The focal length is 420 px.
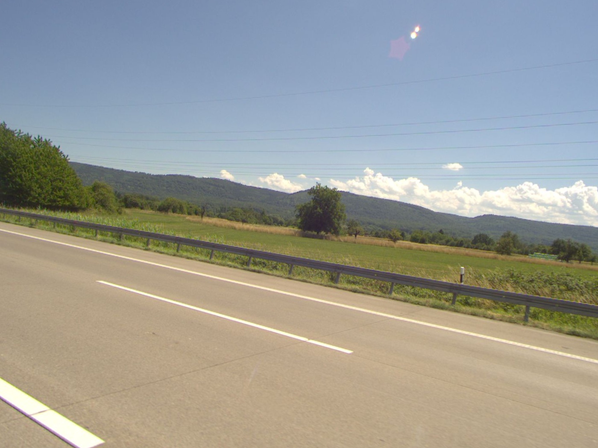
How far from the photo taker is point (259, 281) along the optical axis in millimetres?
12879

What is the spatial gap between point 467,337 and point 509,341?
1005 mm

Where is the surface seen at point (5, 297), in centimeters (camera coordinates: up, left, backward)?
(-107, 444, -646)

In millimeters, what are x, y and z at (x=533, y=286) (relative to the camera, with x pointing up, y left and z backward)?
(-2672, -10406, -18402)

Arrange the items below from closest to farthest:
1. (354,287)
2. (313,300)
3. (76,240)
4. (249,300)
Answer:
1. (249,300)
2. (313,300)
3. (354,287)
4. (76,240)

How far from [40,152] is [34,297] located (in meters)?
53.5

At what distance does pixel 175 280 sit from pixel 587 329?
34.7ft

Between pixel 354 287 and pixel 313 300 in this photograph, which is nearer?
pixel 313 300

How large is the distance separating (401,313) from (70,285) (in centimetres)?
722

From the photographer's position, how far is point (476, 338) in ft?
25.9

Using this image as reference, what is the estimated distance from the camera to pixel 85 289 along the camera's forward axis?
793 cm

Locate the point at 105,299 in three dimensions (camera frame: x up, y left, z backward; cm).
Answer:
(-125, 332, -728)

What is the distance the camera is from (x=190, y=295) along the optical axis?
8821 millimetres

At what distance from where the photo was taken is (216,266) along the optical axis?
1583 cm

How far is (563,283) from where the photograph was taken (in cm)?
1892

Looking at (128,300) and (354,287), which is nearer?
(128,300)

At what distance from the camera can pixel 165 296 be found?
8.24m

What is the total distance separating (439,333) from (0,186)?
185ft

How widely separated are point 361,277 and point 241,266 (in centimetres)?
472

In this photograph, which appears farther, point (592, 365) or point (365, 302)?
point (365, 302)

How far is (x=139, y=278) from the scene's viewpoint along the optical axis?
33.5ft

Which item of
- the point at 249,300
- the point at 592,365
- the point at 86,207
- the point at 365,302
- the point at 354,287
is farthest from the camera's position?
the point at 86,207

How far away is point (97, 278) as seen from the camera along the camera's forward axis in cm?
937
